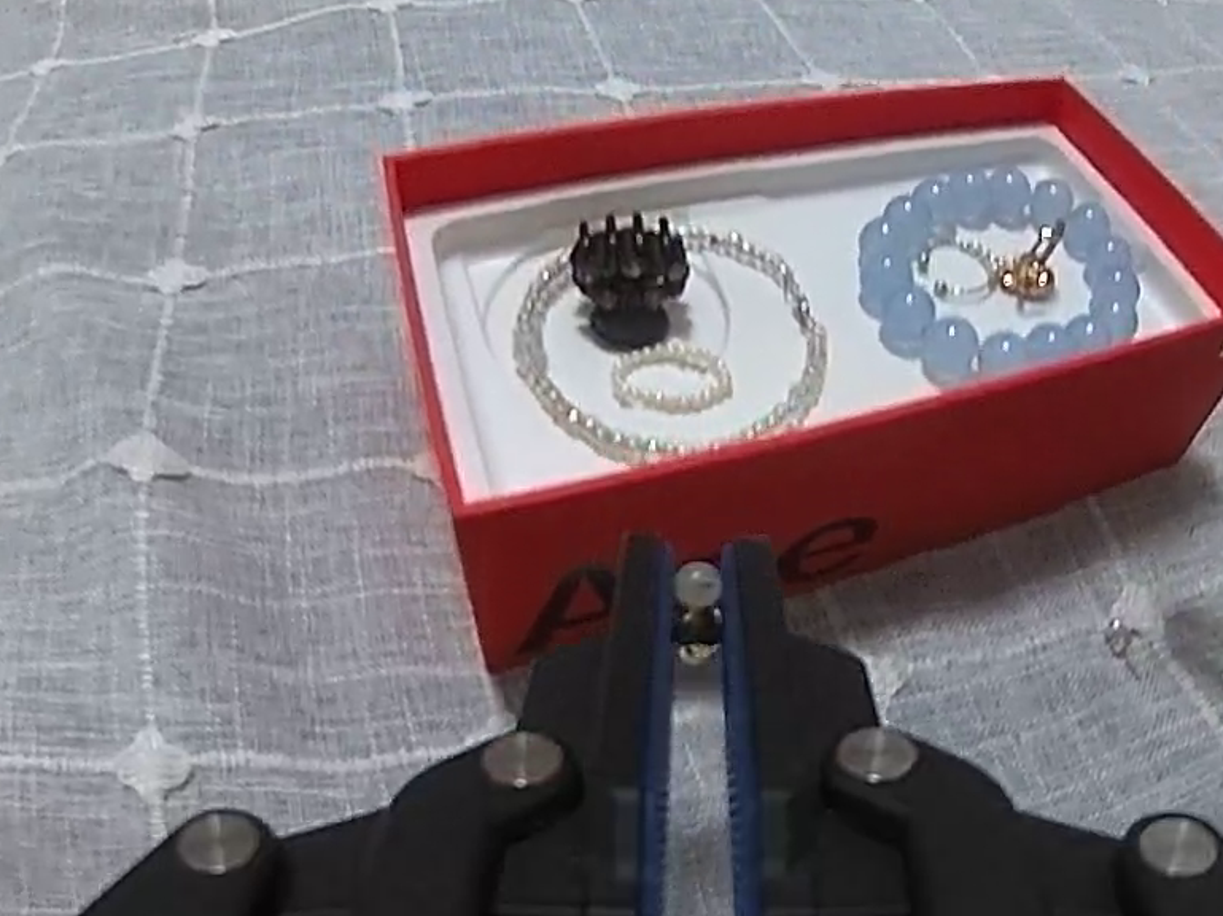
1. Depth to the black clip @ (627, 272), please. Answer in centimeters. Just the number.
19.2
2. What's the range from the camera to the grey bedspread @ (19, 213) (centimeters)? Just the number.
25.2
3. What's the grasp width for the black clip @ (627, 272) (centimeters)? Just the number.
2.2
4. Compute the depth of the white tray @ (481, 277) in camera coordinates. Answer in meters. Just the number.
0.199
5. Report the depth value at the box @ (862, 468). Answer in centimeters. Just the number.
16.7
